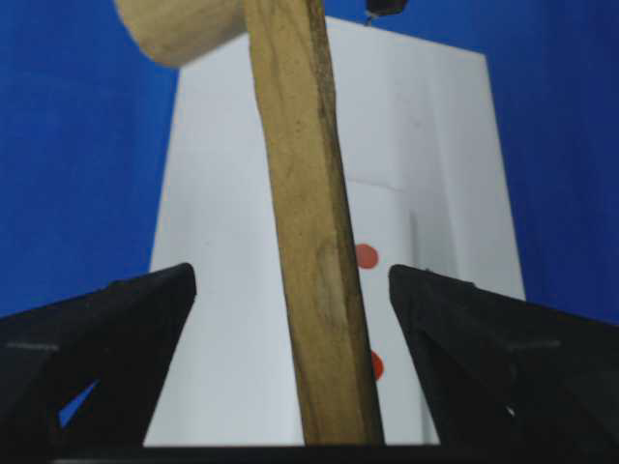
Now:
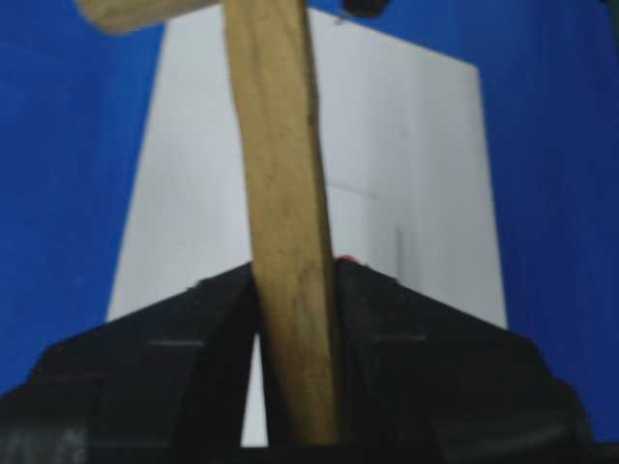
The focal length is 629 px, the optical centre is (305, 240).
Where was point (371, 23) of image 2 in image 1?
[382, 23]
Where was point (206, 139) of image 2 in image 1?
[229, 144]
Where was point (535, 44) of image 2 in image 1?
[546, 30]
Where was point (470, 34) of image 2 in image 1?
[480, 25]
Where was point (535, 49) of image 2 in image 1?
[546, 34]
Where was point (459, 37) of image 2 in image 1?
[469, 28]
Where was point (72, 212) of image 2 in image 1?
[109, 219]
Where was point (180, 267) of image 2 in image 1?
[211, 263]
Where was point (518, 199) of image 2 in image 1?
[536, 181]
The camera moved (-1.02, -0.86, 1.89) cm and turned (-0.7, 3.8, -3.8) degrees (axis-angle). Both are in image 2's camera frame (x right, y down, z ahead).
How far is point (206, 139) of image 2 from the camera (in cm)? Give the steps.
In image 1: (229, 144)
Lens distortion: small
Corrected for the turn = (229, 144) rotated by (0.7, -3.8, 3.8) degrees = (193, 129)
Disparity in x = 193 - 206 = -13 px
Pixels from centre = 193 - 305 = -112 px
Depth = (focal length * move right - pixels from centre * move ahead) / disparity = (629 * (-1.02) - (-112) * 1.89) / (-13) = (-641.58 - (-211.68)) / (-13) = -429.9 / (-13) = 33.1 cm
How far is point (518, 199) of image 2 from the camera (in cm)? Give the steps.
In image 1: (536, 181)
Lens distortion: small
Corrected for the turn = (536, 181) rotated by (0.7, -3.8, 3.8) degrees = (494, 188)
Disparity in x = 494 - 518 = -24 px
Pixels from centre = 494 - 305 = 189 px
Depth = (focal length * move right - pixels from centre * move ahead) / disparity = (629 * (-1.02) - 189 * 1.89) / (-24) = (-641.58 - 357.21) / (-24) = -998.79 / (-24) = 41.6 cm
